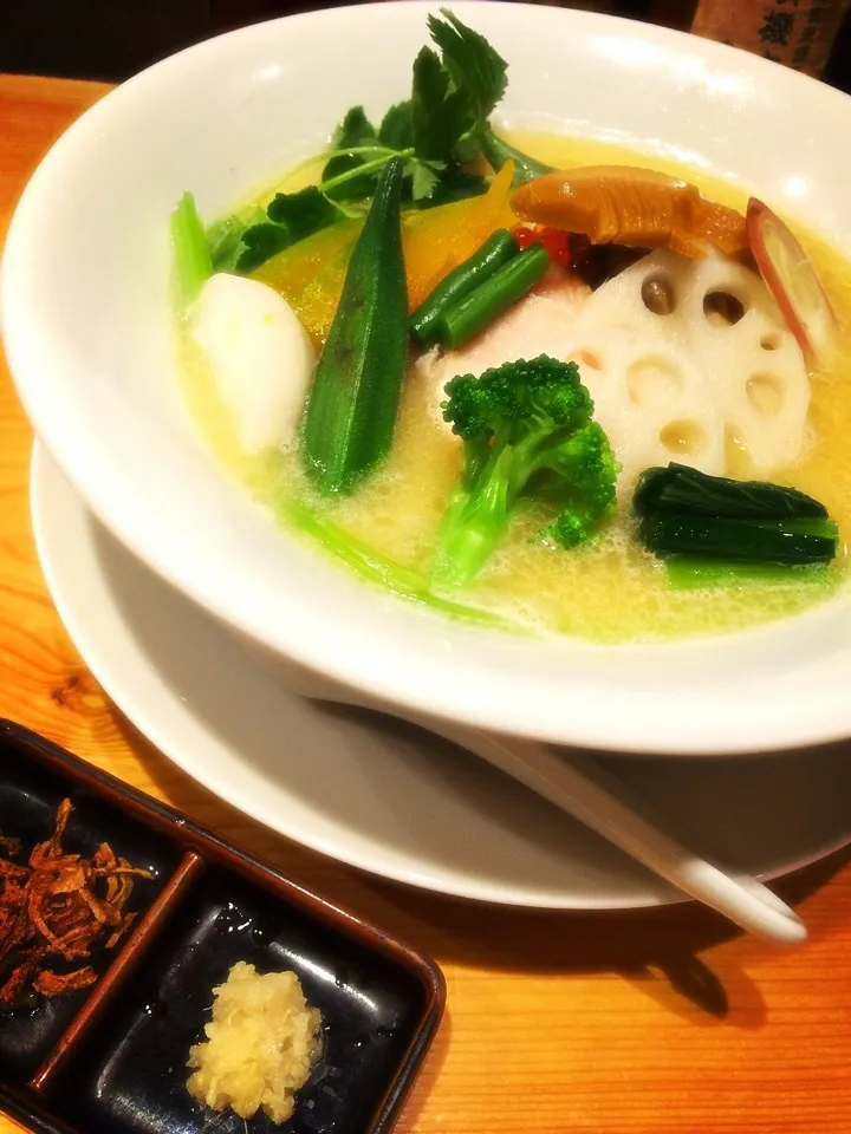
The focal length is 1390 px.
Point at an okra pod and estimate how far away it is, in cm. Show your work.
Pixel: (362, 354)
Edge pixels: (336, 491), (397, 158)
Span in the image = sqrt((397 - 336)^2 + (491 - 158)^2) = 339 px
True span: about 7.9 cm
Depth = focal length * true span / span in the image = 1390 * 7.9 / 339 = 32.4 cm
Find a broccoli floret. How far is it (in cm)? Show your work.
Pixel: (523, 461)
Edge pixels: (463, 584), (567, 364)
Span in the image = sqrt((567 - 463)^2 + (584 - 364)^2) = 243 px
True span: about 5.3 cm
Depth = focal length * true span / span in the image = 1390 * 5.3 / 243 = 30.3 cm
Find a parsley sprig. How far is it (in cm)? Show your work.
Pixel: (401, 136)
Edge pixels: (216, 268), (507, 65)
Span in the image = sqrt((507 - 216)^2 + (268 - 65)^2) = 355 px
True span: about 9.6 cm
Depth = focal length * true span / span in the image = 1390 * 9.6 / 355 = 37.6 cm
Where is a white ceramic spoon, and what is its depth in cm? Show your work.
Pixel: (619, 825)
Edge pixels: (322, 693), (804, 934)
Span in the image = sqrt((804 - 322)^2 + (934 - 693)^2) = 539 px
True span: about 10.4 cm
Depth = focal length * true span / span in the image = 1390 * 10.4 / 539 = 26.8 cm
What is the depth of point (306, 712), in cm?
30.7
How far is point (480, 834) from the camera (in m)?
0.292
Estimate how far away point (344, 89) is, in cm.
40.4
